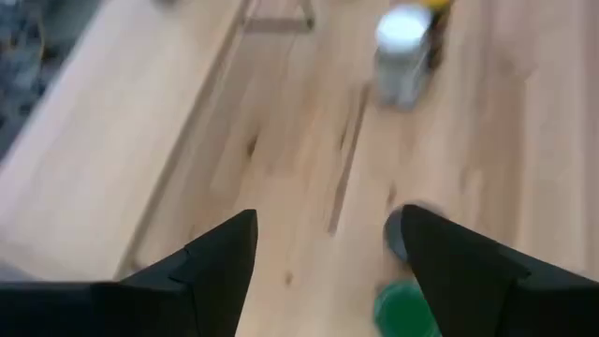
sideways offset of the green-lidded jar @ (404, 307) from fingertips: right 5.7 cm
TCP to the green-lidded jar @ (404, 307) along tool axis: 6.0 cm
Gripper-view vertical move to the green-lidded jar @ (404, 307): down
